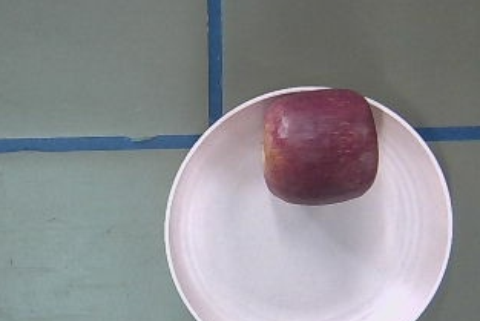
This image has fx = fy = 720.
The physical width of the apple comes out to 6.9 cm.
The depth of the apple is 43.5 cm.
